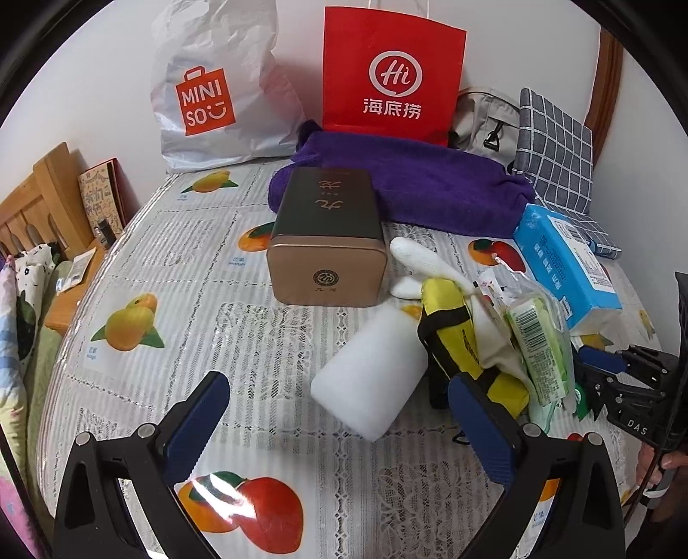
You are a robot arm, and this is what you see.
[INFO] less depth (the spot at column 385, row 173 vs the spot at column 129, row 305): spot at column 129, row 305
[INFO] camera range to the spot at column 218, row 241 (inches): 10.0
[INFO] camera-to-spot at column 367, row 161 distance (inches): 14.7
